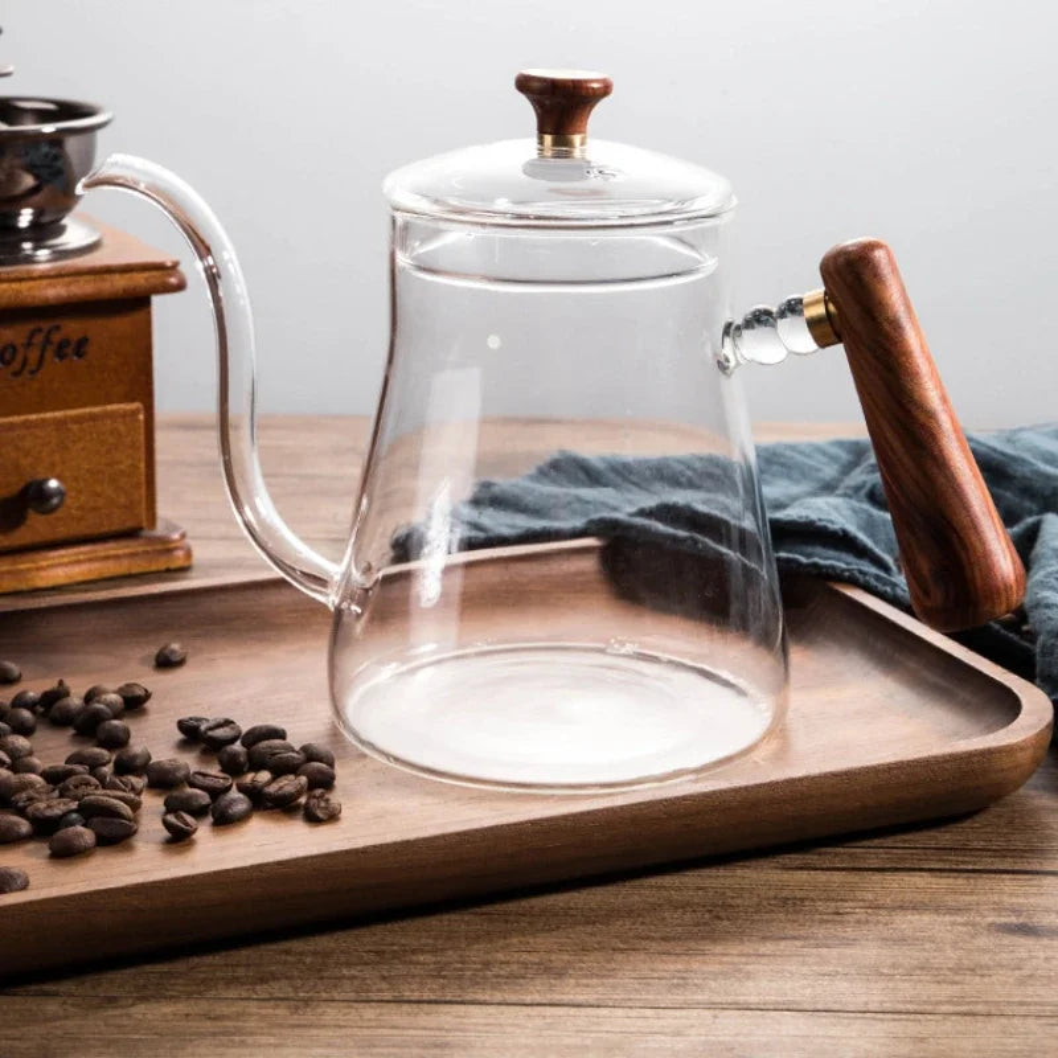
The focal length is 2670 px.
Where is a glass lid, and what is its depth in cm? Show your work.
Position in the image: (558, 171)
Endpoints: (392, 173), (725, 179)
Span in pixels = sqrt((725 - 392)**2 + (179 - 173)**2) = 333 px
Real span ~ 8.3 cm
Distance = focal length * real span / span in pixels = 2670 * 8.3 / 333 = 66.5 cm
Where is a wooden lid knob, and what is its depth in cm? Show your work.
Position in the image: (562, 106)
Endpoints: (560, 156), (565, 70)
Span in pixels = sqrt((565 - 560)**2 + (156 - 70)**2) = 86 px
Real span ~ 2.1 cm
Distance = focal length * real span / span in pixels = 2670 * 2.1 / 86 = 65.2 cm
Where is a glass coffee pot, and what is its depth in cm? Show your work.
Position in the image: (585, 460)
Endpoints: (109, 163), (962, 626)
Span in pixels = sqrt((962 - 109)**2 + (626 - 163)**2) = 971 px
Real span ~ 24.7 cm
Distance = focal length * real span / span in pixels = 2670 * 24.7 / 971 = 67.9 cm
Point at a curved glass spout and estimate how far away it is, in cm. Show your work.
Position in the image: (230, 365)
Endpoints: (143, 159), (329, 603)
Span in pixels = sqrt((329 - 143)**2 + (603 - 159)**2) = 481 px
Real span ~ 12.8 cm
Distance = focal length * real span / span in pixels = 2670 * 12.8 / 481 = 71.1 cm
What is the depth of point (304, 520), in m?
0.915
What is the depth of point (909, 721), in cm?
70.8
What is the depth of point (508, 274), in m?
0.666
